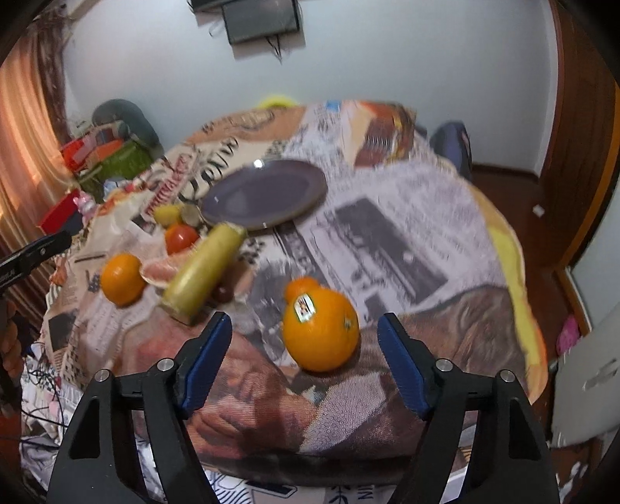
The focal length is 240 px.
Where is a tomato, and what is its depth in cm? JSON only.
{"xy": [181, 237], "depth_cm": 26.2}
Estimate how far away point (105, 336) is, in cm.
20.3
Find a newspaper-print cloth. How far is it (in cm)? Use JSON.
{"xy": [401, 235], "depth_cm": 26.8}
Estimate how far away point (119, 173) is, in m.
1.148
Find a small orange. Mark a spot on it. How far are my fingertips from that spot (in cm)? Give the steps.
Where the fingertips would meet: pixel (304, 323), depth: about 12.9 cm
Small orange: pixel (319, 322), depth: about 15.2 cm
Forward = object depth - fingertip depth = 15.2 - 12.9 = 2.3 cm
Right of the fingertips: about 1.0 cm
Down from the fingertips: about 0.6 cm
Total distance = sqrt(forward^2 + right^2 + down^2) = sqrt(2.3^2 + 1.0^2 + 0.6^2) = 2.6 cm
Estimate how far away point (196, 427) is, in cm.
13.5
